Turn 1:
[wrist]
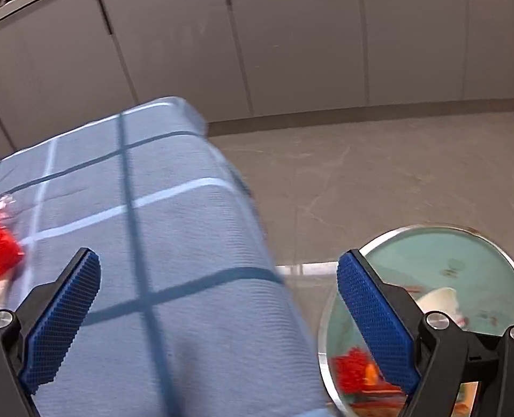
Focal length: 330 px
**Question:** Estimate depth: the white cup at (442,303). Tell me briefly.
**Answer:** 34.2 centimetres or so.

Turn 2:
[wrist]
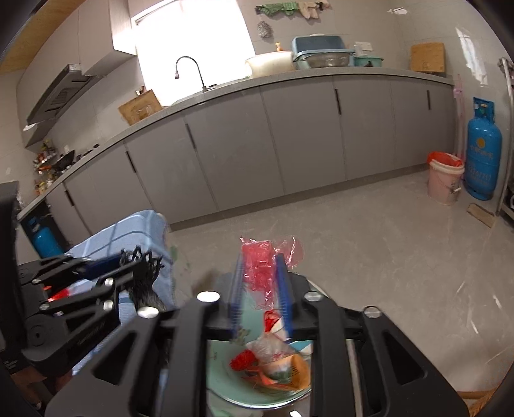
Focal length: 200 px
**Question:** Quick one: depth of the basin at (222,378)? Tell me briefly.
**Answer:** Estimated at 22.7 centimetres.

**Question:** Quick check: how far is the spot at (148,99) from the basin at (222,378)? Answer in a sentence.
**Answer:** They're about 167.1 centimetres apart.

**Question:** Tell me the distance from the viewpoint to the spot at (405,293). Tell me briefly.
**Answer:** Roughly 52.6 centimetres.

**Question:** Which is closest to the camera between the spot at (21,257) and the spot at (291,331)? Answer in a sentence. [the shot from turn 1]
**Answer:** The spot at (291,331) sits closer.

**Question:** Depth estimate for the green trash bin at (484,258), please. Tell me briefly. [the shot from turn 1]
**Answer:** Looks like 28.8 centimetres.

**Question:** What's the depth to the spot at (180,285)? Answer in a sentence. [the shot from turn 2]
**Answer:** The spot at (180,285) sits about 48.5 centimetres away.

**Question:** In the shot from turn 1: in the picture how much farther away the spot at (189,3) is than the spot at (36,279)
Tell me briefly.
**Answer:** Just about 65.2 centimetres.

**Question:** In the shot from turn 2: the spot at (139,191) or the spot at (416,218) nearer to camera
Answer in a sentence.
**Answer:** The spot at (416,218) is closer to the camera.

